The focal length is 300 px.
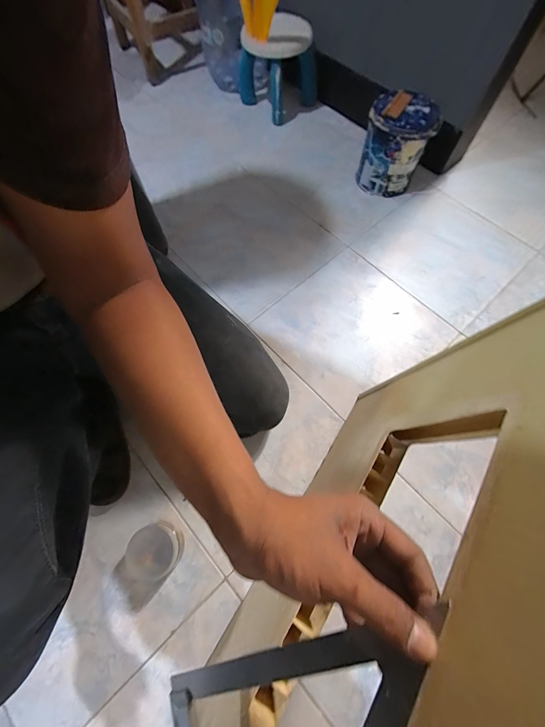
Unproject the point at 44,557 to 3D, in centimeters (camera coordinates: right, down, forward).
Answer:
(-21.3, 18.1, 27.5)

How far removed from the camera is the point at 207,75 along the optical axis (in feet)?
4.146

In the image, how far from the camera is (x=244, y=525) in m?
0.199

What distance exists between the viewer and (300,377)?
73.4cm

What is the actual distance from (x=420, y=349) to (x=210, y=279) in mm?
599

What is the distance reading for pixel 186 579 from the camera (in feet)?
1.866

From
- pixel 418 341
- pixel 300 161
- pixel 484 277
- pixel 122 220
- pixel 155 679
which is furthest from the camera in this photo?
pixel 300 161

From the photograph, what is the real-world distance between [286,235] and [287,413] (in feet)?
1.867

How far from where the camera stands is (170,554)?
53.1 cm

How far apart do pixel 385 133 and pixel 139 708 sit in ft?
4.527

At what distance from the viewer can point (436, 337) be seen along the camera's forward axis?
0.769 m

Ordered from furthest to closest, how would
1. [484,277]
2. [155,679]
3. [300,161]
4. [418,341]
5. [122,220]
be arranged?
[300,161]
[484,277]
[418,341]
[155,679]
[122,220]

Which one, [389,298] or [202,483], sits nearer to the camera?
[202,483]

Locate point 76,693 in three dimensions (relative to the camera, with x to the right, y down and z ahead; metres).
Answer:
(-0.343, 0.577, 0.514)

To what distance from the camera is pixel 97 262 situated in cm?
25.8

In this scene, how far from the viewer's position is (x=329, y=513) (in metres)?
0.206

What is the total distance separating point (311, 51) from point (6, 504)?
5.147 feet

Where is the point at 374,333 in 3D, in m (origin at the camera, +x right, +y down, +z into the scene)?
(0.266, -0.077, 0.781)

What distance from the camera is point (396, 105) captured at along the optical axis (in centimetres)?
85.3

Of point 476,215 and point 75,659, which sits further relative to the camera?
point 476,215

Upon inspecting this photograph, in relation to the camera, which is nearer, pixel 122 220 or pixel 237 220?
pixel 122 220

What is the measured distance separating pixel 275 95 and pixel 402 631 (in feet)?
4.757

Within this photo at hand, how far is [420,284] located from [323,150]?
0.665 metres
